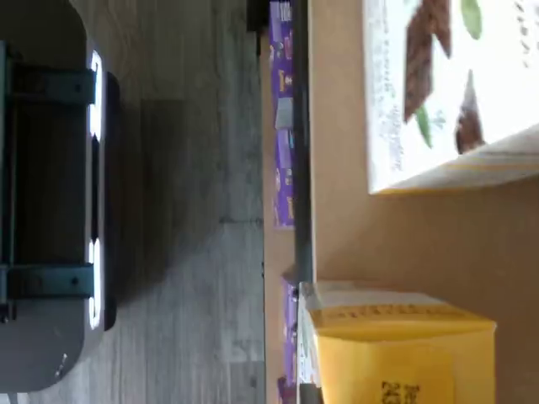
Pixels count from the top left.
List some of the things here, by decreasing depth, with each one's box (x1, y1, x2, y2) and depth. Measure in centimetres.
- purple box: [269, 1, 293, 130], 72.8 cm
- purple box: [274, 130, 294, 228], 72.7 cm
- purple box: [282, 277, 298, 386], 70.3 cm
- white box: [364, 0, 539, 194], 15.1 cm

